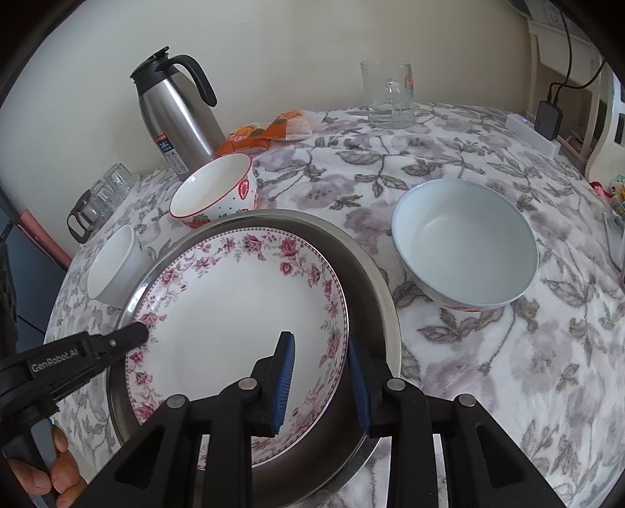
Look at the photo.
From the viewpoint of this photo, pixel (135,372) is one hundred forty-four millimetres away.
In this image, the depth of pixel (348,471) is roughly eighty-four millimetres.
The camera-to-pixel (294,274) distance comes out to one hundred eighty-two millimetres.
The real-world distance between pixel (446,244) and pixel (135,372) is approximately two hundred seventy-five millimetres.
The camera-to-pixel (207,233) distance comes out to two hundred millimetres.
